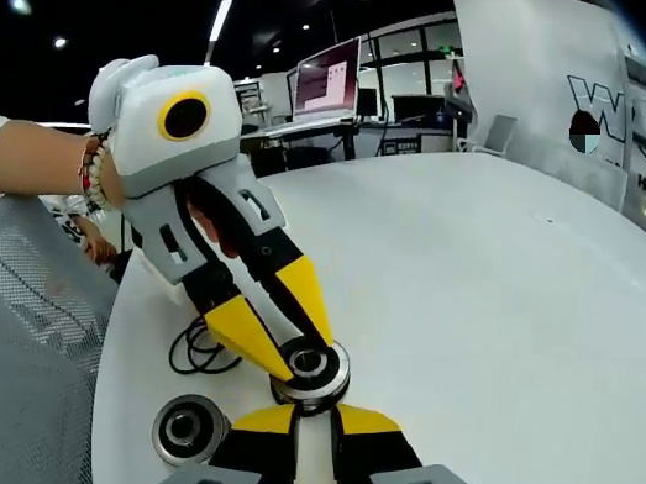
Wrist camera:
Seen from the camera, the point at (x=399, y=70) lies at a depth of 2.977 m.
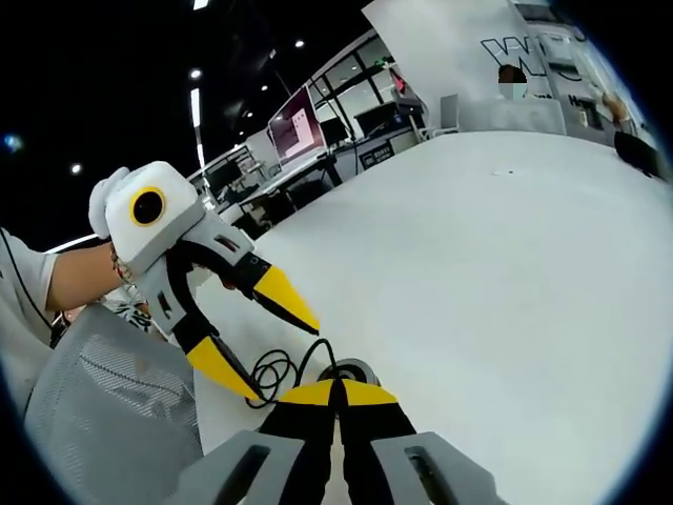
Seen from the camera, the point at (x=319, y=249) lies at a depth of 0.343 m.
